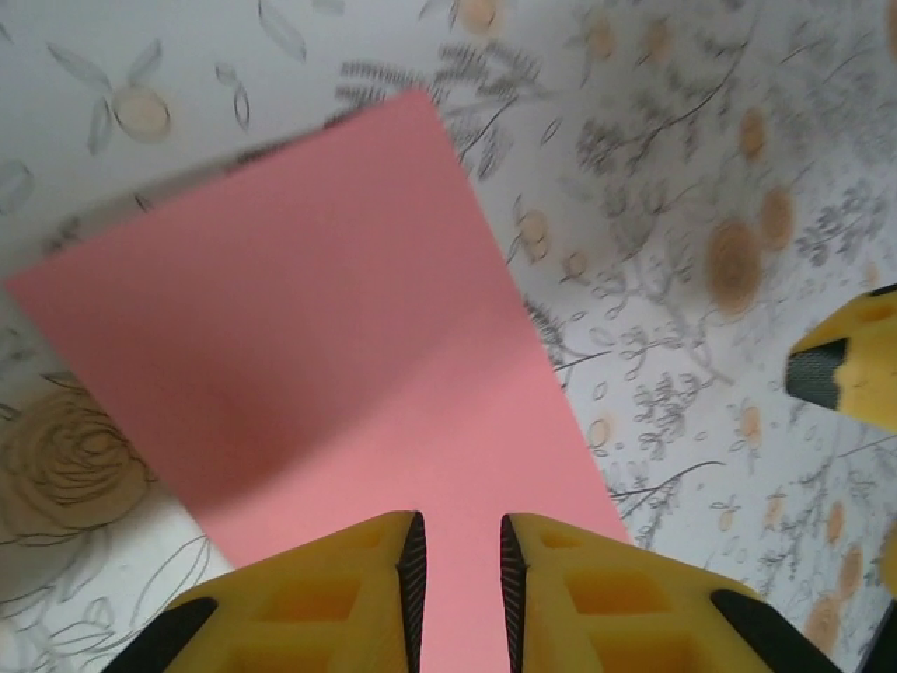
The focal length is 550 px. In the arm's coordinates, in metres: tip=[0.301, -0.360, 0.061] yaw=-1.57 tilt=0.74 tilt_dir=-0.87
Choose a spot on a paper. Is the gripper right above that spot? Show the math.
Paper: at (323, 351)
Spot straight below the gripper: (356, 482)
Offset right in the image: about -0.008 m
Offset up in the image: about 0.032 m
Image right, in the arm's axes = (cos(yaw), sin(yaw)) = (cos(-1.57), sin(-1.57)) = (0.001, -1.000)
Image up, in the arm's axes = (-sin(yaw), cos(yaw)) = (1.000, 0.001)
Move = offset right * image right + offset up * image up = -0.008 * (0.001, -1.000) + 0.032 * (1.000, 0.001) = (0.032, 0.008) m
New position = tip + move = (0.301, -0.360) + (0.032, 0.008) = (0.333, -0.352) m
Distance to move = sqrt(0.032^2 + 0.008^2) = 0.033 m
Lined up (within 0.02 m)? 0.033 >= 0.02, so no
